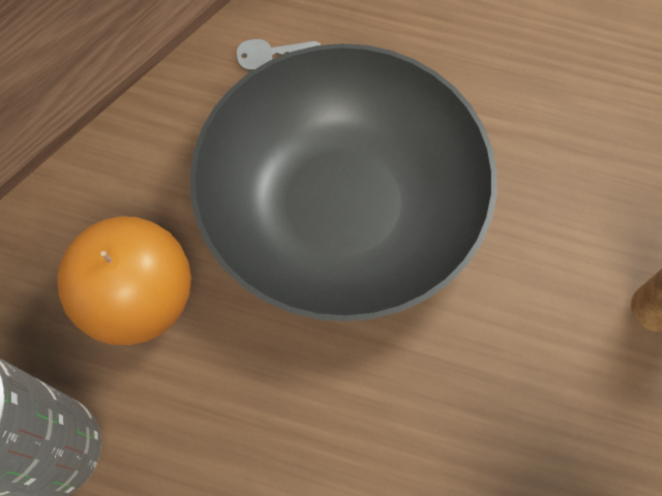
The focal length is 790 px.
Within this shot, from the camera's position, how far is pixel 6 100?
1.544 feet

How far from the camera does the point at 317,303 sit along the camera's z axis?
41.1 centimetres

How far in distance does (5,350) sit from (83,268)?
8.6 centimetres

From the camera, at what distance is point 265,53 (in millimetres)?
489

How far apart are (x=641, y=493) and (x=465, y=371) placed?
0.106 m

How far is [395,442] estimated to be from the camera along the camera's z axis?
40.7 cm

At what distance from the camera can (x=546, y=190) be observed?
0.457 m

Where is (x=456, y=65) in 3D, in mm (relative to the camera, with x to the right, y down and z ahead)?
(78, -113, 488)

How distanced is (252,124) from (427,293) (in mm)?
144

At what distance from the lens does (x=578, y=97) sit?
0.479m

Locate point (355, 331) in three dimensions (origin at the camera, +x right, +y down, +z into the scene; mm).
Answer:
(13, 45, 429)

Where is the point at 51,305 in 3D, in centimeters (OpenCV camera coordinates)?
(-15.4, 3.2, 43.6)

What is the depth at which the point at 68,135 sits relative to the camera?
18.46 inches

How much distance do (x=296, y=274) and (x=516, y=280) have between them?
0.123 metres

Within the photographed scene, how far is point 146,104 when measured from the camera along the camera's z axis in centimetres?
48.0

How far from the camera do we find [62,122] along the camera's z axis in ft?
1.526
